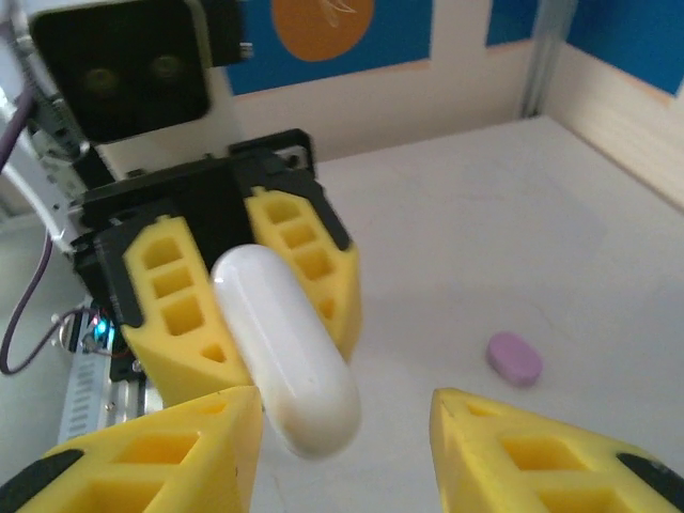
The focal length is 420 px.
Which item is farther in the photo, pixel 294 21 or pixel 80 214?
pixel 294 21

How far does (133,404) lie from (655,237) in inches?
27.77

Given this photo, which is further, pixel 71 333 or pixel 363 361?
pixel 71 333

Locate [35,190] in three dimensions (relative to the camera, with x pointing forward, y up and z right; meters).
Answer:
(0.388, 0.061, -0.283)

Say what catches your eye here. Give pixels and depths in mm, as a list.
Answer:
- case (286,342): 97 mm

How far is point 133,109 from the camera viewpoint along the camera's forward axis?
12.3 cm

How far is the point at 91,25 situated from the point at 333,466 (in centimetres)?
39.9

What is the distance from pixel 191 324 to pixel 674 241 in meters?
0.678

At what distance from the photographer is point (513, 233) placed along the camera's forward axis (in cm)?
60.6

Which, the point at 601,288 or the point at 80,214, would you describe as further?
the point at 601,288

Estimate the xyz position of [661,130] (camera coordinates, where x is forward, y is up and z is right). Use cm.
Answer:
(62.9, 19.0, 48.6)

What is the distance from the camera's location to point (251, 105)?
2.359 ft

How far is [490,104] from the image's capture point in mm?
857

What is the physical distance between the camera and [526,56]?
0.803 m

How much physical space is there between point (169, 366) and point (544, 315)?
1.615 feet

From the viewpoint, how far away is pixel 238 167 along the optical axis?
15.2cm

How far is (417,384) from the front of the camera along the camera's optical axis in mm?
454

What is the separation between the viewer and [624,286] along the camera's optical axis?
52.5 centimetres
